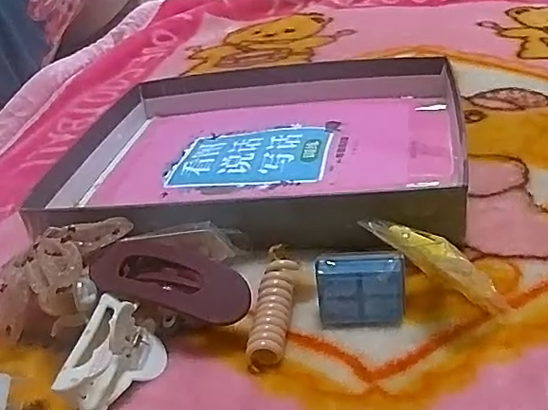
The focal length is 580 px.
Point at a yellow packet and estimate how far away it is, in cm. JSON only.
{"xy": [439, 262], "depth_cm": 27.8}
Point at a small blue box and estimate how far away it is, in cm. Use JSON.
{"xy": [360, 291], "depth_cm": 28.6}
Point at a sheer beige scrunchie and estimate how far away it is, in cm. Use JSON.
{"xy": [45, 281], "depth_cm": 27.8}
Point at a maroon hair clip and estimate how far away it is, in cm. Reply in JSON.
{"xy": [173, 276], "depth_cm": 29.3}
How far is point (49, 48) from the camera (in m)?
0.635
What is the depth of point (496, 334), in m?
0.279
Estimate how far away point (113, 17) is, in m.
0.909
